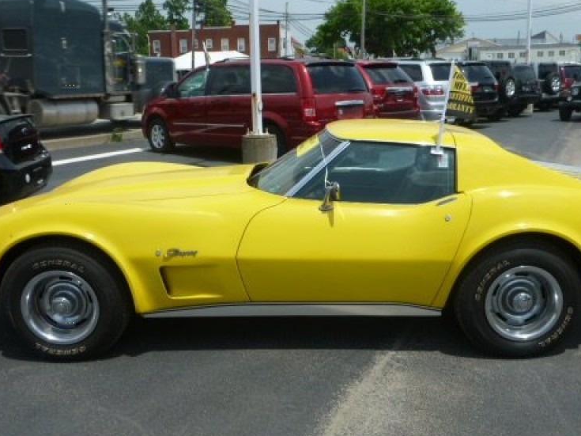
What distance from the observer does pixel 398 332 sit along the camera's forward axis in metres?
4.62

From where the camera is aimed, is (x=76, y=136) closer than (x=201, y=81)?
No

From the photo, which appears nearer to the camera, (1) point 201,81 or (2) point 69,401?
(2) point 69,401

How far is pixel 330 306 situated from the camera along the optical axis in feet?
13.6

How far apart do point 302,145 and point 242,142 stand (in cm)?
649

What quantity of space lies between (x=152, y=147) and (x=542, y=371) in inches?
436

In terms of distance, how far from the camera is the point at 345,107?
11.7 meters

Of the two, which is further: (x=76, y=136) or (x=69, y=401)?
(x=76, y=136)

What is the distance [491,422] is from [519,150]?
1189 centimetres

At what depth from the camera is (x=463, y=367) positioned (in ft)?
13.4

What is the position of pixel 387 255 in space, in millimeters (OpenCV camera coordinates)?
(558, 218, 4044)

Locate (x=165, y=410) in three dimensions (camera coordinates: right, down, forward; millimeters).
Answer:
(-636, 979, 3616)

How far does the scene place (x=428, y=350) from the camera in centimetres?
431

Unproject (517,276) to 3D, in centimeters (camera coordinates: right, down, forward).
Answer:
(133, 34, 412)

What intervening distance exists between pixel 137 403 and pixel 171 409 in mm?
196

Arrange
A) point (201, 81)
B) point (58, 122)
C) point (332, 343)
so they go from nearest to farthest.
point (332, 343) → point (201, 81) → point (58, 122)

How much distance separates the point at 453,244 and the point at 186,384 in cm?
170

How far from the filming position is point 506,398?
3689 mm

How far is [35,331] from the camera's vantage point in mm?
4170

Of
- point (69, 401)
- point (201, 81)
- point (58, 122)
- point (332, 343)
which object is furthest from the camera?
point (58, 122)

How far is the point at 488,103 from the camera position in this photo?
20.8 metres

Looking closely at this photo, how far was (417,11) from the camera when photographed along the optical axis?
216 ft

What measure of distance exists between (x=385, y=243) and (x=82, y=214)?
1759mm
